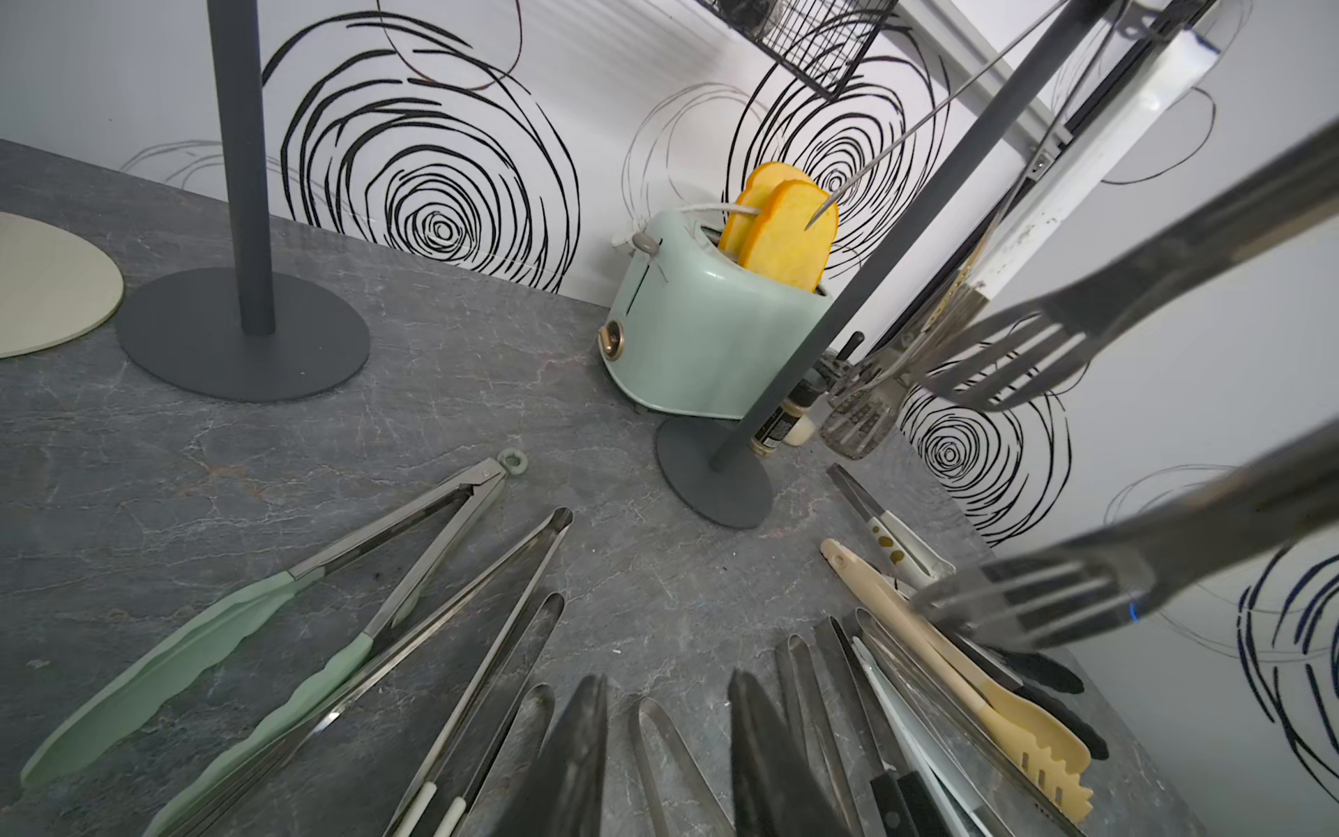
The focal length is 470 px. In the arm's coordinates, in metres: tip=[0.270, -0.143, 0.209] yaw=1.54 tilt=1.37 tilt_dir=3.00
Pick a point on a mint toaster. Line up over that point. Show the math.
Mint toaster: at (689, 326)
Where the gripper would land: below the picture
Gap right in the picture ≈ 0.074 m
Gap up in the picture ≈ 0.340 m
Picture right, in the arm's axes = (cos(yaw), sin(yaw)) = (cos(1.54), sin(1.54)) = (0.031, 1.000)
Picture up, in the arm's axes = (-sin(yaw), cos(yaw)) = (-1.000, 0.031)
Move = gap right × picture right + gap up × picture up = 0.074 × (0.031, 1.000) + 0.340 × (-1.000, 0.031) = (-0.338, 0.085) m
Target = tip + move = (0.270, -0.143) + (-0.338, 0.085) = (-0.068, -0.058) m
Length of the move = √((-0.338)² + 0.085²) = 0.349 m
Lined up already (within 0.02 m)? 0.349 ≥ 0.02, so no
